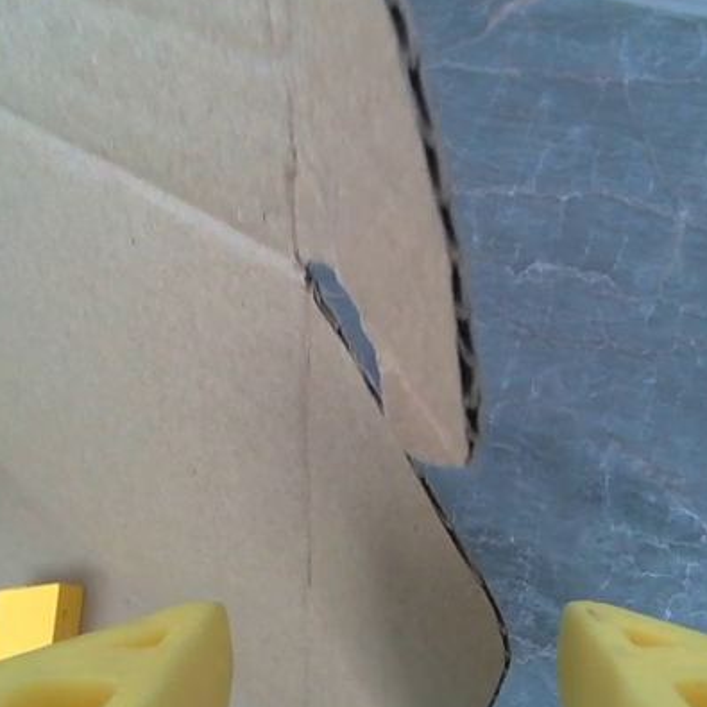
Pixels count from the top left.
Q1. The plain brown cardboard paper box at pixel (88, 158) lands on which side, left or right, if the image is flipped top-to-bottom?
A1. left

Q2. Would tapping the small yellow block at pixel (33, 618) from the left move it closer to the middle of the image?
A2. yes

